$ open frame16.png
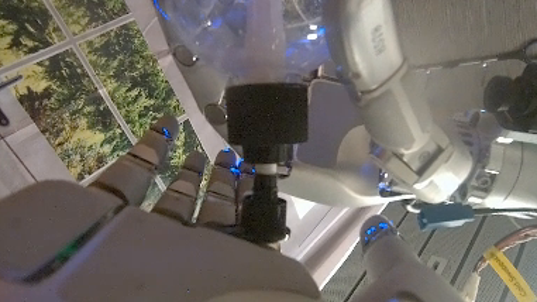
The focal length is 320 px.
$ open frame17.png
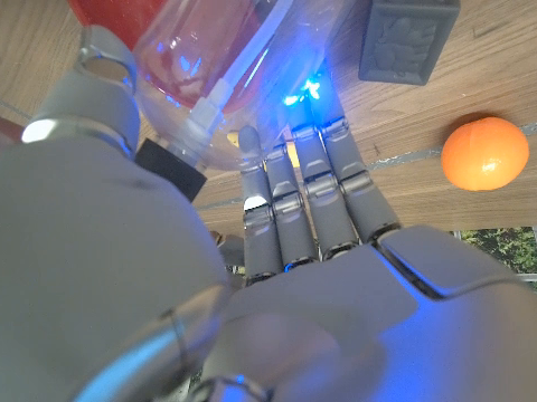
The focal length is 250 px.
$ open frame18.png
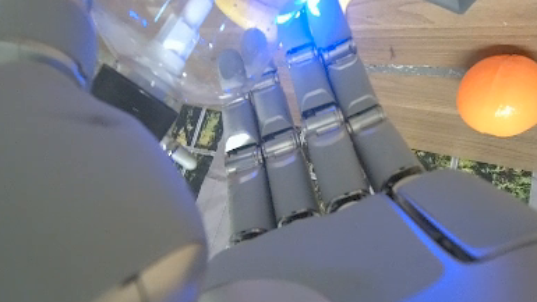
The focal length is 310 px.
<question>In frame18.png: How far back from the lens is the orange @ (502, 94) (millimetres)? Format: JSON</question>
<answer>{"result_mm": 269}</answer>
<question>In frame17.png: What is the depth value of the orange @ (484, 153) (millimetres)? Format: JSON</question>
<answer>{"result_mm": 236}</answer>
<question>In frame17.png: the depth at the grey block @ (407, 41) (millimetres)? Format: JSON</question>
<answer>{"result_mm": 174}</answer>
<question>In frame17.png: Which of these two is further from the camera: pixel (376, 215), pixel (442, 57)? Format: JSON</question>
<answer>{"result": "pixel (442, 57)"}</answer>
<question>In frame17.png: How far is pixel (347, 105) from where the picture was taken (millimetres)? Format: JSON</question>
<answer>{"result_mm": 302}</answer>
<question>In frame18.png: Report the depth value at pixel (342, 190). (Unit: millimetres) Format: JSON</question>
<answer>{"result_mm": 107}</answer>
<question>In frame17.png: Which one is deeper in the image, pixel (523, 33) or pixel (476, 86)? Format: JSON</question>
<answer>{"result": "pixel (476, 86)"}</answer>
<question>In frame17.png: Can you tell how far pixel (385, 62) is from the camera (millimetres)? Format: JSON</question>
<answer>{"result_mm": 191}</answer>
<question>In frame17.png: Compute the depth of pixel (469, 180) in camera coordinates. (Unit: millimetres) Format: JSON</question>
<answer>{"result_mm": 254}</answer>
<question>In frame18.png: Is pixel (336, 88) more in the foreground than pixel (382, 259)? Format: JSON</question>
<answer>{"result": false}</answer>
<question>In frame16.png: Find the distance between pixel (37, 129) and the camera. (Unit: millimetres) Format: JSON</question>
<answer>{"result_mm": 500}</answer>
